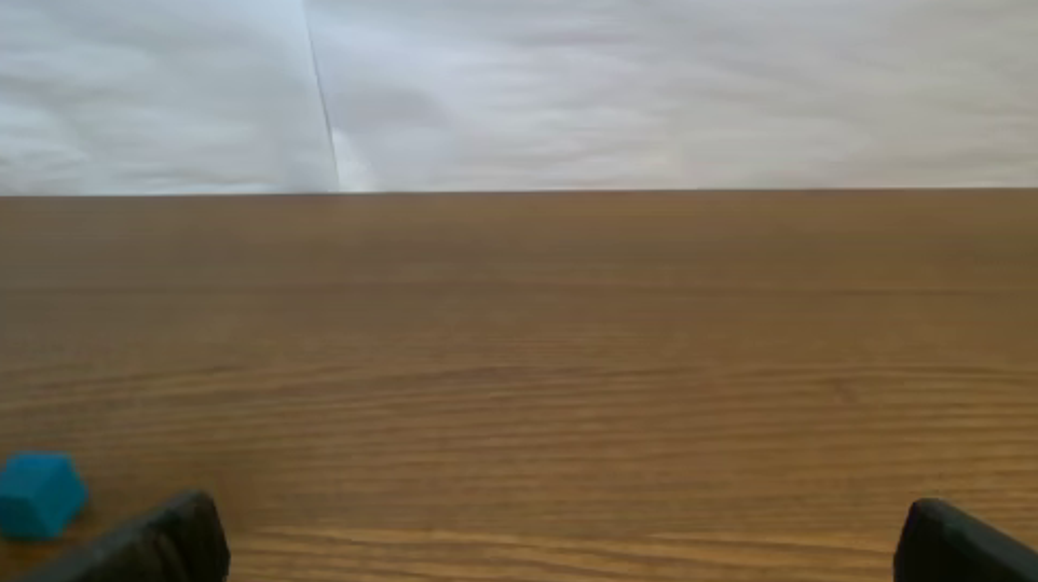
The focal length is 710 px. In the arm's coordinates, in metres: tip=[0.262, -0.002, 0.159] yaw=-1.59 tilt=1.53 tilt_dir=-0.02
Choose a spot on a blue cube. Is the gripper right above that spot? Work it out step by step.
Blue cube: pixel (33, 494)
Spot straight below the gripper: below the image
Offset right in the image ≈ -0.239 m
Offset up in the image ≈ 0.151 m
Image right, in the arm's axes = (cos(yaw), sin(yaw)) = (cos(-1.59), sin(-1.59)) = (-0.019, -1.000)
Image up, in the arm's axes = (-sin(yaw), cos(yaw)) = (1.000, -0.019)
Move = offset right × image right + offset up × image up = -0.239 × (-0.019, -1.000) + 0.151 × (1.000, -0.019) = (0.156, 0.236) m
Target = tip + move = (0.262, -0.002) + (0.156, 0.236) = (0.418, 0.234) m
Length of the move = √(0.156² + 0.236²) = 0.283 m
Lined up (within 0.02 m)? 0.283 ≥ 0.02, so no
